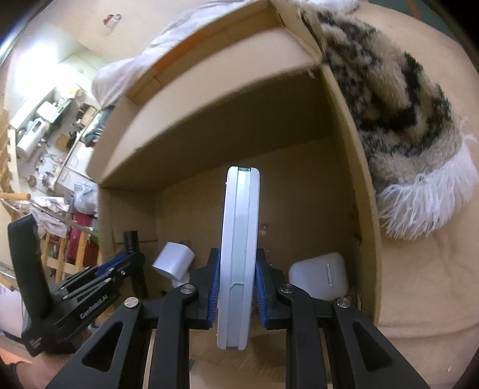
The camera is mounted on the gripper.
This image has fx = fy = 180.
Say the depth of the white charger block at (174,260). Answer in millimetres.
Maybe 204 millimetres.
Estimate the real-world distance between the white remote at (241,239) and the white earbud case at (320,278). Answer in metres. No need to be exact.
Straight line: 0.09 metres.
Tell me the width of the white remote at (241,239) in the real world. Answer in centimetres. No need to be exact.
I'd say 2 centimetres.
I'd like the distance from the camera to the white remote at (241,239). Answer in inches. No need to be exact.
The depth is 4 inches.
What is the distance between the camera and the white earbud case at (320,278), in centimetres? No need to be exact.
14 centimetres from the camera.
